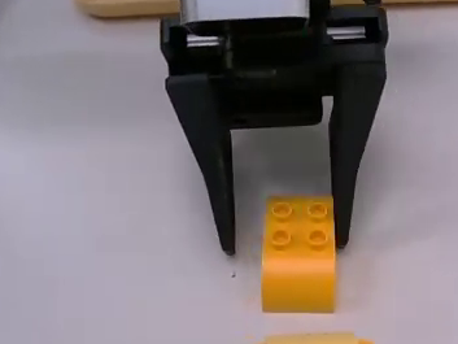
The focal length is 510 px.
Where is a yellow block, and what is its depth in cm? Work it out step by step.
Position in the image: (299, 238)
Endpoints: (299, 197), (299, 312)
Size in pixels = 312 - 197 = 115 px
Real size ≈ 5.3 cm
Distance from the camera = focal length · real size / size in pixels = 510 · 5.3 / 115 = 23.5 cm
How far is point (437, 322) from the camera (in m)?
0.22
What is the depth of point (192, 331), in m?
0.22
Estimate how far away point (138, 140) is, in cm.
29.9
